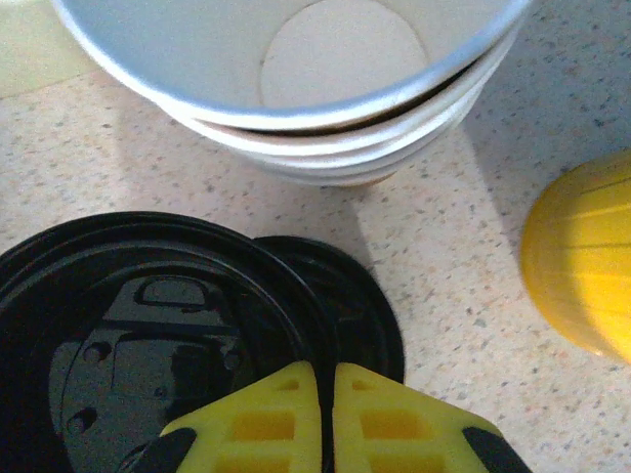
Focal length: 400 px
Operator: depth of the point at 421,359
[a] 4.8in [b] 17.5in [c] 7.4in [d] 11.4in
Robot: [c]
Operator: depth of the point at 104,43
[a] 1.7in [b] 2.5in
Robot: [b]
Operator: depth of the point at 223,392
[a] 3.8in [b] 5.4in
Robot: [a]
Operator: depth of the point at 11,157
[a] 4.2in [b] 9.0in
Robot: [b]
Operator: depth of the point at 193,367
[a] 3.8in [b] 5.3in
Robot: [a]
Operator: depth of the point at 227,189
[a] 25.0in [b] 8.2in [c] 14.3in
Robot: [b]
